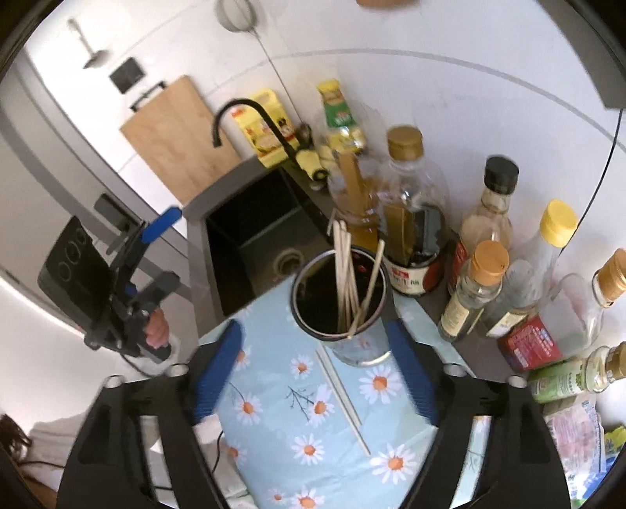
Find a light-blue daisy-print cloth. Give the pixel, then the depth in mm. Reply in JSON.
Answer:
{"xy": [313, 423], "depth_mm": 309}

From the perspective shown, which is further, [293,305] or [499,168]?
[293,305]

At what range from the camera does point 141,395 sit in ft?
0.202

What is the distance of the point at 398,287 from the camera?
1.150 feet

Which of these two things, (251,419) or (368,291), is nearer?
(368,291)

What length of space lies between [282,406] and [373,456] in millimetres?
167

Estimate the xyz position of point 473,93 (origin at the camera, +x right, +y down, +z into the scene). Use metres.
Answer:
(0.153, -0.159, 0.149)

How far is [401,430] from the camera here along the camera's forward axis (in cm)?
25.9

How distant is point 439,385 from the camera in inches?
2.79

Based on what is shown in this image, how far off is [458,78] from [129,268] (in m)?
0.396

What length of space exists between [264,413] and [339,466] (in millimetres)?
155

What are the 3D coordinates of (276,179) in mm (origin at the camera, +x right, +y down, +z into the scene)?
(-118, -260, 743)

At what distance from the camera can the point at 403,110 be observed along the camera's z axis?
0.876ft

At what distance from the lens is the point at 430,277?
308 mm

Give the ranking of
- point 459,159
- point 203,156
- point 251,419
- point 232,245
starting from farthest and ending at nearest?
point 232,245, point 203,156, point 251,419, point 459,159

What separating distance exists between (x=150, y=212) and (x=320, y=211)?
2.020ft

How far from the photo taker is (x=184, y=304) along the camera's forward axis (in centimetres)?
105.6

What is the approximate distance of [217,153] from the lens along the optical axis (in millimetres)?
661
